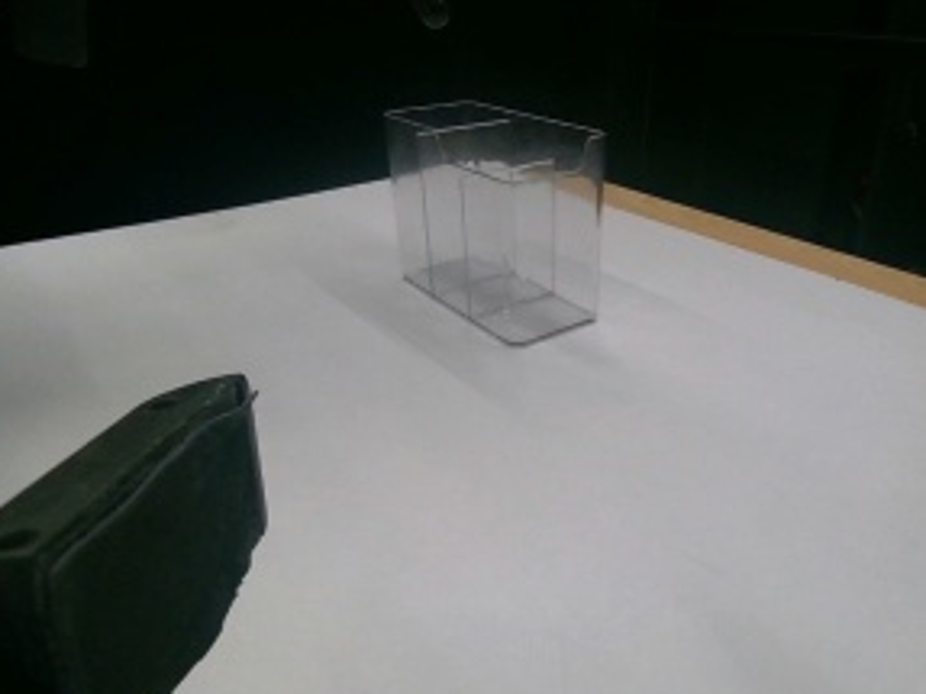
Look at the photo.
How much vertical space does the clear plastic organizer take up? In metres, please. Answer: I'd say 0.096 m.
